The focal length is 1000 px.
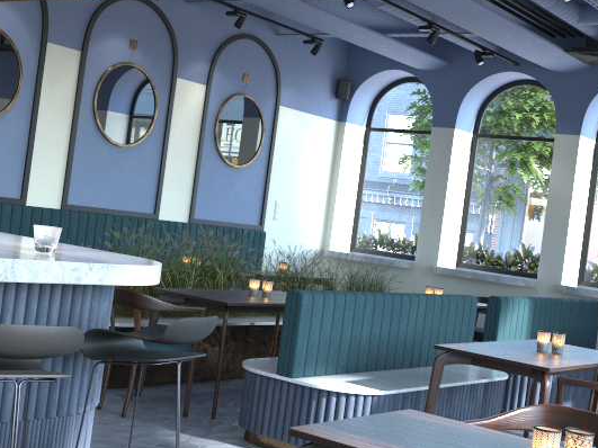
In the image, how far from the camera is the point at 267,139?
11974 mm

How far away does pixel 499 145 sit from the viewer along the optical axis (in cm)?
1224

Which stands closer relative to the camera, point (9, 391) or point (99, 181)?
point (9, 391)

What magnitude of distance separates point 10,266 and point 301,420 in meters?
2.64

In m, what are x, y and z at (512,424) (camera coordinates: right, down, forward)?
(0.80, 0.75, 3.71)

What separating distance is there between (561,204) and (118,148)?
194 inches

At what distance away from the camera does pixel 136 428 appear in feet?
19.6

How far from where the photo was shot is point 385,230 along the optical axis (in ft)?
43.1

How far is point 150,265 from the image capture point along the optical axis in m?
3.99

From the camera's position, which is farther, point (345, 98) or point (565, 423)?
point (345, 98)

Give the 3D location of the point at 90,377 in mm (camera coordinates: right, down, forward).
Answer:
(-850, 627, 4104)

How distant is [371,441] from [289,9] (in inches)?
296

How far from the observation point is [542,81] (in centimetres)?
1143

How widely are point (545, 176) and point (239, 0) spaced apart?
14.0ft

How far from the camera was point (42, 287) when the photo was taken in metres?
3.82

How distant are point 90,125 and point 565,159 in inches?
206

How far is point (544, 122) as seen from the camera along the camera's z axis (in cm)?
1191

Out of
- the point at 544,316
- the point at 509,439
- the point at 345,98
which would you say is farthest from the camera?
the point at 345,98

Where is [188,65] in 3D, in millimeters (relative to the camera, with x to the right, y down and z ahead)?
(-1191, -1710, 10785)

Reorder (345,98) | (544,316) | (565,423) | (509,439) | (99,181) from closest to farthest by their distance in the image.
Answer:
(509,439) < (565,423) < (544,316) < (99,181) < (345,98)

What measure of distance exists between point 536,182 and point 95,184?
5.26 m

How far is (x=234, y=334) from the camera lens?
8.02 m

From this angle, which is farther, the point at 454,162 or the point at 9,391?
the point at 454,162
